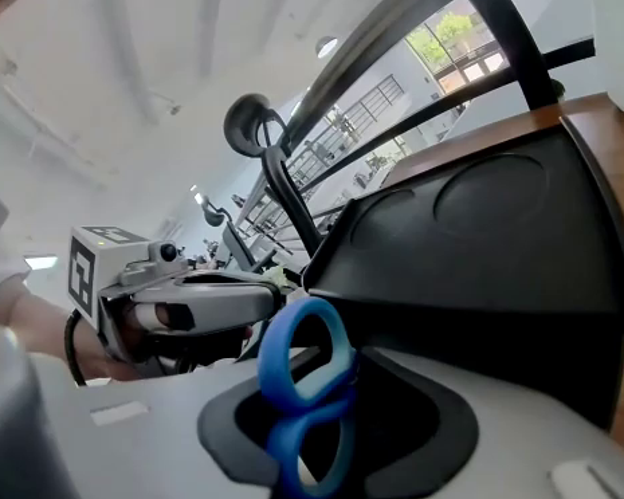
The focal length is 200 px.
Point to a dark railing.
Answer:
(510, 7)

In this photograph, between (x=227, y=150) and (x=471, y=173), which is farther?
(x=227, y=150)

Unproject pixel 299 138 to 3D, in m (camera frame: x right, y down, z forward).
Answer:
(-0.051, -0.399, 0.687)

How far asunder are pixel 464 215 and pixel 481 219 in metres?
0.01

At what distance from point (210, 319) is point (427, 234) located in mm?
168

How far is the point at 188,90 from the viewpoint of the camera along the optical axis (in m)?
3.15

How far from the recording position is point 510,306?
64 millimetres

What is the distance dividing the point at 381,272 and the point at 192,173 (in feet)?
16.42

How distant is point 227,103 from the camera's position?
3.70 meters

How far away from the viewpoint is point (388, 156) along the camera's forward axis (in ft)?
20.39

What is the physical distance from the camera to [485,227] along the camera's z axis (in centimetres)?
9.7

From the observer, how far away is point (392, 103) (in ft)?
16.93

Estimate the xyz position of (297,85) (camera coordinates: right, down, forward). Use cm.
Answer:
(-47.7, -399.0, 420.1)

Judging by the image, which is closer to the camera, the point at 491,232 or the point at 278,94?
the point at 491,232

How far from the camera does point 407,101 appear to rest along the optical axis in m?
5.14

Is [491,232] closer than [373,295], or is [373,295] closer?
[491,232]

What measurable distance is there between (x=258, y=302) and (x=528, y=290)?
0.507 ft

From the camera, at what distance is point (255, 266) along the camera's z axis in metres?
1.11
